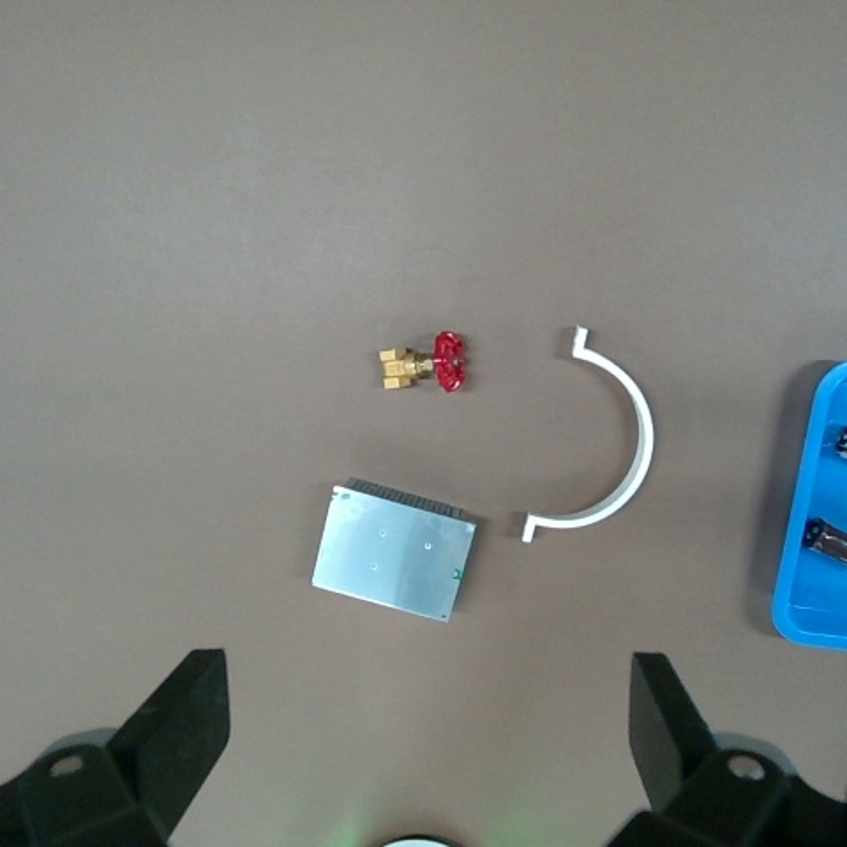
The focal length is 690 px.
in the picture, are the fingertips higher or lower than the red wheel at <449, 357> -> Lower
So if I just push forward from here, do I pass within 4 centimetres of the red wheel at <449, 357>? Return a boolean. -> False
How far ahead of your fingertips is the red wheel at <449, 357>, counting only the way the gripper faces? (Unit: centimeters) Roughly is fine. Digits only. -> 42
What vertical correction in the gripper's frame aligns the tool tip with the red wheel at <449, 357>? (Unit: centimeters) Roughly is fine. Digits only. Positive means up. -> 9
